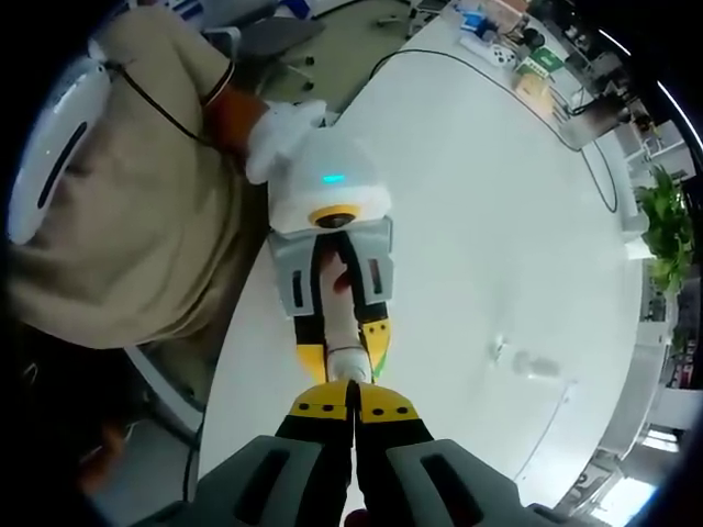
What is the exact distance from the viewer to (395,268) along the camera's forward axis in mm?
244

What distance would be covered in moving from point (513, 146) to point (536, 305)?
0.269m

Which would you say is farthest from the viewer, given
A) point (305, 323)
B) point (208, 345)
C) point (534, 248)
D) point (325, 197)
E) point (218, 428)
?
point (534, 248)

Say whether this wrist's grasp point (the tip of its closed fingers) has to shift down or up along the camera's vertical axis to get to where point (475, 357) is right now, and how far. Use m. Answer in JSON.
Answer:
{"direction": "down", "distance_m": 0.052}

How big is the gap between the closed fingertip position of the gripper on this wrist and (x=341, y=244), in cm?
9.1

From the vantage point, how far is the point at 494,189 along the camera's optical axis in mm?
277

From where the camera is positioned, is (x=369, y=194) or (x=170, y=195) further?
(x=170, y=195)

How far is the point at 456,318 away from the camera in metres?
0.251

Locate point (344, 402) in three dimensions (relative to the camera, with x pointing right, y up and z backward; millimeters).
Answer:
(-7, -53, -84)

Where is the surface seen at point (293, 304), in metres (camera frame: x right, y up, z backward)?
(-0.049, -0.025, -0.164)

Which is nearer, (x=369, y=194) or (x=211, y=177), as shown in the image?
(x=369, y=194)

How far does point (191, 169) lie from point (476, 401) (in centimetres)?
45.1

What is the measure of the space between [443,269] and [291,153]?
0.205 m

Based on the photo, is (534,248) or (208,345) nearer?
(208,345)

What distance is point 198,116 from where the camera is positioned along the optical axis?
0.192m

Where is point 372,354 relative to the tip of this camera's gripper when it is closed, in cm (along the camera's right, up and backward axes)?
(-0.2, -0.7, -4.0)

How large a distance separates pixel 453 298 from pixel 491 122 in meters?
0.314

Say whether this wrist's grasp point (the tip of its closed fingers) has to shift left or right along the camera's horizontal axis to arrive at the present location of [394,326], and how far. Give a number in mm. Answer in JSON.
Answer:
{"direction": "right", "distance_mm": 25}

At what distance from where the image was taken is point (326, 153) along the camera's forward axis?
10.2 cm

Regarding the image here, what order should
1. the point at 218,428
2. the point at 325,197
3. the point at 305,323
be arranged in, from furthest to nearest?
the point at 218,428 → the point at 305,323 → the point at 325,197

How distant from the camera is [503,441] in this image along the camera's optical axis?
249 mm

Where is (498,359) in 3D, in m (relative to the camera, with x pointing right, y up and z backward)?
(0.183, -0.118, -0.256)

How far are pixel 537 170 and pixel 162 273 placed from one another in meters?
0.572

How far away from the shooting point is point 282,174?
10.6 cm

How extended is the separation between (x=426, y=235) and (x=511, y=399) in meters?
0.276

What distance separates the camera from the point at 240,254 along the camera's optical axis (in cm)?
24.5

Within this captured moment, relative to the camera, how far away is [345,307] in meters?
0.235
